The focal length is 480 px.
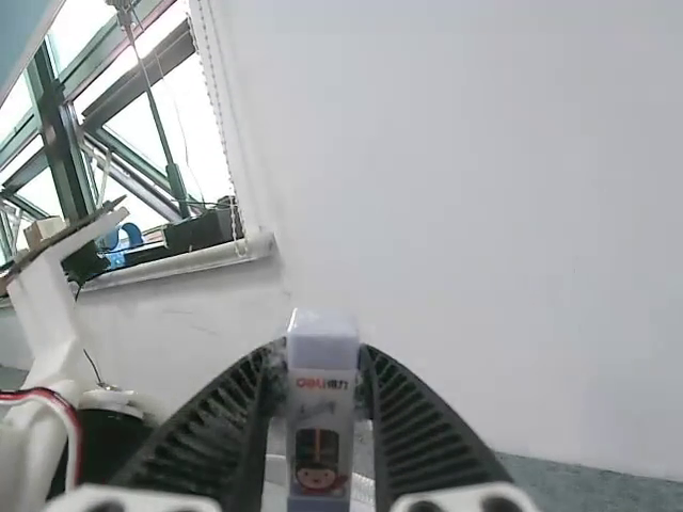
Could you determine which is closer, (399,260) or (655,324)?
(655,324)

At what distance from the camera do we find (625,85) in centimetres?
35.3

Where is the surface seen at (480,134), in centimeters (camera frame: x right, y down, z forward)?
(11.8, -11.1, 43.8)

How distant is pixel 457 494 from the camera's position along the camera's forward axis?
78 millimetres

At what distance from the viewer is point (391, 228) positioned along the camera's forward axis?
0.534 m

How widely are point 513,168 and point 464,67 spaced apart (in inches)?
3.90

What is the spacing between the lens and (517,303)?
0.461 meters

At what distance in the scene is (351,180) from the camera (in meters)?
0.549

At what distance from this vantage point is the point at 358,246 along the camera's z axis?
57.2 cm

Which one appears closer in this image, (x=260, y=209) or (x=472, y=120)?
(x=472, y=120)

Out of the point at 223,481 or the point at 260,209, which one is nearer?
the point at 223,481

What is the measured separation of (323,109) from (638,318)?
0.374 metres

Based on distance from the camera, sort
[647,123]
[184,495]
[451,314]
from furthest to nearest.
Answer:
[451,314] > [647,123] > [184,495]

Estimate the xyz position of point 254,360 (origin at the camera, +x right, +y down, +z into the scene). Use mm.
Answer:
(-24, 26, 119)

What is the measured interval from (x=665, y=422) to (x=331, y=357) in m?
0.408

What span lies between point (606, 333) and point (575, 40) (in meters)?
0.241

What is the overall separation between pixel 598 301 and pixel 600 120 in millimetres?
150

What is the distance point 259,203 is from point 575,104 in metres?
0.412

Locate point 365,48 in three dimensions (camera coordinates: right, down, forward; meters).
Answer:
(0.015, -0.210, 0.486)

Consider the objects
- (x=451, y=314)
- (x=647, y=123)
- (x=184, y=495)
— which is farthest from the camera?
(x=451, y=314)

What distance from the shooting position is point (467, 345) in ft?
1.664

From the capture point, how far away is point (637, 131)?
35.9 cm

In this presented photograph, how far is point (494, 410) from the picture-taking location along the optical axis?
50.7 cm
